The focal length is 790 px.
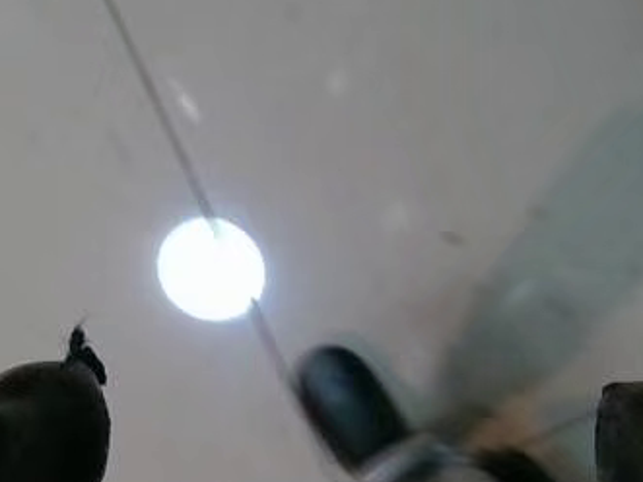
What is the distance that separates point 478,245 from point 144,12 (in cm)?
34.0

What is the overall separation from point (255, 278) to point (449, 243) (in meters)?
0.165

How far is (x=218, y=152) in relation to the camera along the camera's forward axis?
2.190 feet

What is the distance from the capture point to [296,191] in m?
0.666

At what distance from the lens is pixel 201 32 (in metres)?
0.668

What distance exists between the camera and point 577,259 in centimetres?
66.1

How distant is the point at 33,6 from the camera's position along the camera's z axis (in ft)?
2.197

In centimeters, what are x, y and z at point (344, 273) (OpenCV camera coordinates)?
(1.9, 2.8, 66.4)

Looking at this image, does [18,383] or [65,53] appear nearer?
[18,383]

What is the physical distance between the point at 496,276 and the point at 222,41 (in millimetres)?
301

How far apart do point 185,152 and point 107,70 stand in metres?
0.095

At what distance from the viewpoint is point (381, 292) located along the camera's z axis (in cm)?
66.2

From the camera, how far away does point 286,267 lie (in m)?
0.665

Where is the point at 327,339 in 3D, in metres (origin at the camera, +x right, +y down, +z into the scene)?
(0.005, 0.084, 0.661)

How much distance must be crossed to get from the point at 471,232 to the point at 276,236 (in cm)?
16.2

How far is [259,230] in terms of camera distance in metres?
0.667

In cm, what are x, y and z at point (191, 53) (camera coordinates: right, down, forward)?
(-10.9, -15.5, 66.8)

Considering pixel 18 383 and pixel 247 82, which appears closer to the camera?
pixel 18 383

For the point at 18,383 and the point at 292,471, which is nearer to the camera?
the point at 18,383

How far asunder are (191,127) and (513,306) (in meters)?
0.309

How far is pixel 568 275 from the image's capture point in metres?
0.659
